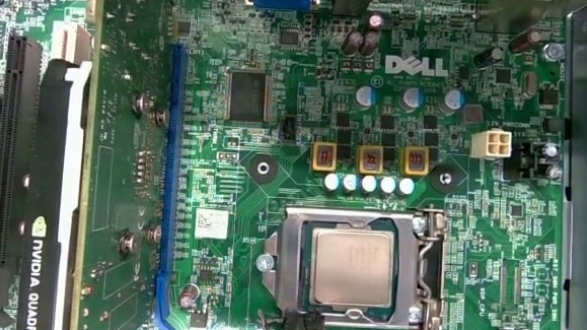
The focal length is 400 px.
Judging by eye, the cpu near (351, 268) is 0.158 m from the camera.
The graphics card near (43, 254) lies at roughly 0.093 m from the camera.
The camera is separated from the metal-framed socket near (429, 275) by 0.162 m.
Edge to edge, the cpu near (351, 268) spans 0.031 m.
